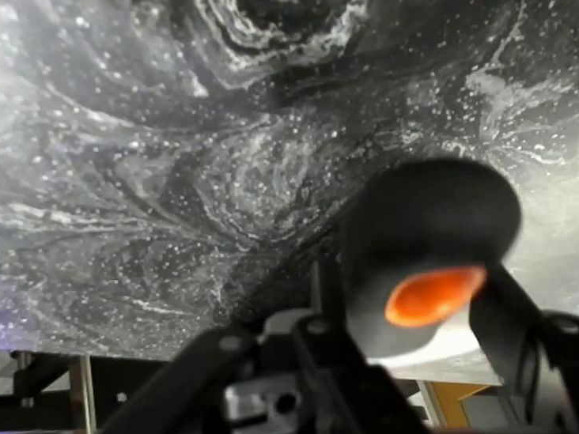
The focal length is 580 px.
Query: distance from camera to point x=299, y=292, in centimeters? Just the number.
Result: 28.4
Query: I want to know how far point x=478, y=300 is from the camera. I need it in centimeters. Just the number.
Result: 16.1
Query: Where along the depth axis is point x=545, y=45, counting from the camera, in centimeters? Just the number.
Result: 18.3
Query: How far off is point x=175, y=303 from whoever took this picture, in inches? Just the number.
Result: 10.3
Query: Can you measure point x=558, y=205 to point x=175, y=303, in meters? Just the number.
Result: 0.186
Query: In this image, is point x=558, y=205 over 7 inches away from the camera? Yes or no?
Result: yes
